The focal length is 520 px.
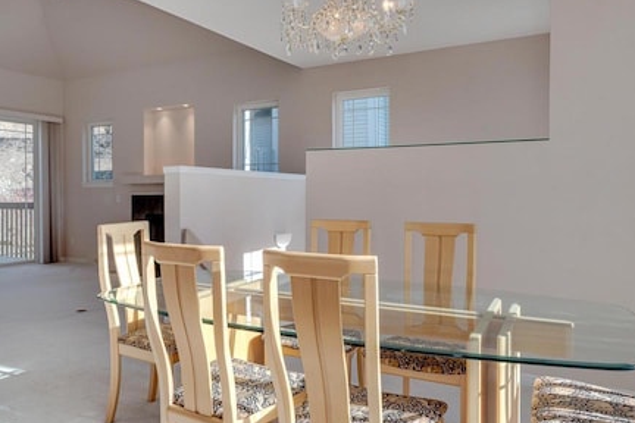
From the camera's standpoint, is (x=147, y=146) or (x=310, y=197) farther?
(x=147, y=146)

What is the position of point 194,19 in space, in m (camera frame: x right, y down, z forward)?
(-1.05, -1.63, 4.31)

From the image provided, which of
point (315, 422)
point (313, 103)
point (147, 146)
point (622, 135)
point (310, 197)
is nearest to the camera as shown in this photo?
point (315, 422)

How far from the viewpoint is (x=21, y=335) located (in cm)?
382

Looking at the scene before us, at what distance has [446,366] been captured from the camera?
2.04 meters

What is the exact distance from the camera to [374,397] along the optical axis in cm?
135

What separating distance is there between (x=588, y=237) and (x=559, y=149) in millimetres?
499

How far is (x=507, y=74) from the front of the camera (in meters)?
5.16

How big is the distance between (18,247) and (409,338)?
752 cm

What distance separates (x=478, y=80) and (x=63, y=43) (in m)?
5.50

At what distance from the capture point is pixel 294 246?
6196 mm

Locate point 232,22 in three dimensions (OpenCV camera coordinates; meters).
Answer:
(-0.74, -1.63, 4.40)

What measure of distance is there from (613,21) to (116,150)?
6463 millimetres

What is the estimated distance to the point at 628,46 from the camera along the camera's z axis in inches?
109

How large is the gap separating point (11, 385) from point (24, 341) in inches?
36.6

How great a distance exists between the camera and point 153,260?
167 centimetres

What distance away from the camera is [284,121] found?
20.5 ft

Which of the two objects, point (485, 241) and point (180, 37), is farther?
point (180, 37)

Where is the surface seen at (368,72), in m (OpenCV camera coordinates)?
(0.55, -1.54, 5.75)

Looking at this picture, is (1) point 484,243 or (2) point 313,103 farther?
(2) point 313,103

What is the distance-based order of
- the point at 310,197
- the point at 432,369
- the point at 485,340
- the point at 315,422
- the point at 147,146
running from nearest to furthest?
the point at 315,422 < the point at 485,340 < the point at 432,369 < the point at 310,197 < the point at 147,146

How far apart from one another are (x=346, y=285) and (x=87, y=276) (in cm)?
501

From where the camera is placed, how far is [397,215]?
11.2 ft
